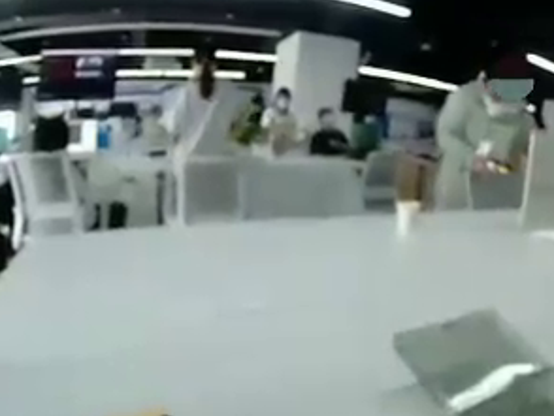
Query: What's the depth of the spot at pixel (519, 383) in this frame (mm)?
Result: Its depth is about 342 millimeters.
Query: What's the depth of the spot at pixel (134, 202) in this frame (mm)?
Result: Its depth is about 2716 millimeters.
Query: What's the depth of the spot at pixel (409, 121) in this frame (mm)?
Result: Its depth is about 4838 millimeters.
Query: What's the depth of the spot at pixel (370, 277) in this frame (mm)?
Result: Its depth is about 784 millimeters.
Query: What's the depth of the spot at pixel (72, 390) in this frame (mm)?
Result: Its depth is about 407 millimeters.
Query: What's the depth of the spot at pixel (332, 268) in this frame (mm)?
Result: Its depth is about 848 millimeters.
